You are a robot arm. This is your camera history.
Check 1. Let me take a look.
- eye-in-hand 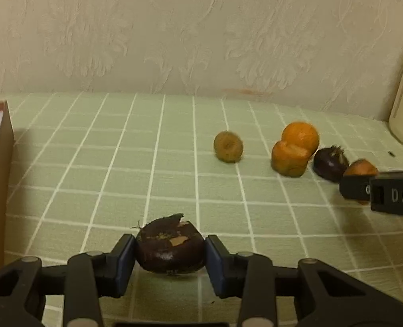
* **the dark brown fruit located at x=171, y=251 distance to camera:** 0.138 m
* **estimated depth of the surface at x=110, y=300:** 0.148 m
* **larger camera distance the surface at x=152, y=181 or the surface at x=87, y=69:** the surface at x=87, y=69
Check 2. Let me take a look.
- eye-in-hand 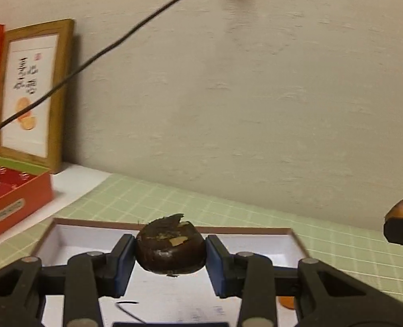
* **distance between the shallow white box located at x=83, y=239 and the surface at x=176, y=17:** 0.428 m
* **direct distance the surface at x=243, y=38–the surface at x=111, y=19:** 0.284 m
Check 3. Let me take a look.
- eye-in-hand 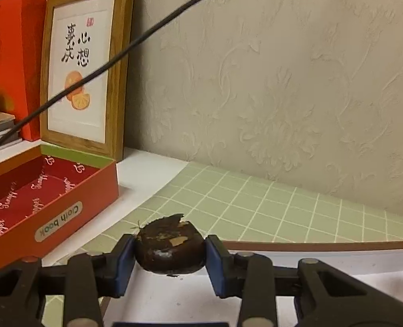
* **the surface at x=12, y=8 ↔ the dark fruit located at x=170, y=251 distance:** 0.688 m
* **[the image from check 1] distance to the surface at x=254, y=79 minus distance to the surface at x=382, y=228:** 0.199 m
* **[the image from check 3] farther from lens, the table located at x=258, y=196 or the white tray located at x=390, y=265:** the table
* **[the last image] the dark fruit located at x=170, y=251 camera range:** 0.135 m
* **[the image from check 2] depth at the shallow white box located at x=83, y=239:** 0.374 m
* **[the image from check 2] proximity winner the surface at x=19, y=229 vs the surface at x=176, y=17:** the surface at x=19, y=229
